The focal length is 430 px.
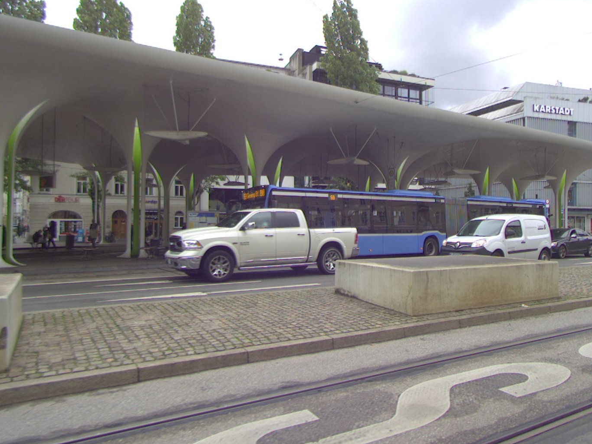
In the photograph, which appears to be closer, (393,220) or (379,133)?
(393,220)

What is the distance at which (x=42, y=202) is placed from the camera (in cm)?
4502

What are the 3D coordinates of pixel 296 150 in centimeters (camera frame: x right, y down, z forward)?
(6, -471, 2912)

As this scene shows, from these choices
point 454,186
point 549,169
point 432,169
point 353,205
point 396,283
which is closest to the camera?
point 396,283

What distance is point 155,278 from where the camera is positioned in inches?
432

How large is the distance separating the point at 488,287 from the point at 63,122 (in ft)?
96.5

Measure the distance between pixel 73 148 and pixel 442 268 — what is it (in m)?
33.2

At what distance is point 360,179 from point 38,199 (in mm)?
33269

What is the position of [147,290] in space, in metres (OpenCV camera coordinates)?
(-3.06, 1.35, 8.89)

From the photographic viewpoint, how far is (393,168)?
26.5 meters

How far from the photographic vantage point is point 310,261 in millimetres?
12424

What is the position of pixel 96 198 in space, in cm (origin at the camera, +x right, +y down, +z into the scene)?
(-1958, -224, 4226)

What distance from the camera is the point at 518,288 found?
294 inches

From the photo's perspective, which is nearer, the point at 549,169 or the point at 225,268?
the point at 225,268

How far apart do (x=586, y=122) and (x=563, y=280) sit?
73.7 m

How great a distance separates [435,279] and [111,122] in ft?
57.7

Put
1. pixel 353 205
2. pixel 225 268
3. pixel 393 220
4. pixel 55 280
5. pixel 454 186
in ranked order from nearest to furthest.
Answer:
pixel 55 280, pixel 225 268, pixel 393 220, pixel 353 205, pixel 454 186

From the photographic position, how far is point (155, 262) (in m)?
15.7

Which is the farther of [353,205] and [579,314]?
[353,205]

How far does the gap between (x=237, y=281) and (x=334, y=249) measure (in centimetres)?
370

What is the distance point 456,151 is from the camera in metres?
32.4

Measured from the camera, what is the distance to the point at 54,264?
14.1 metres

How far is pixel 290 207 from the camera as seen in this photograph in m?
12.5
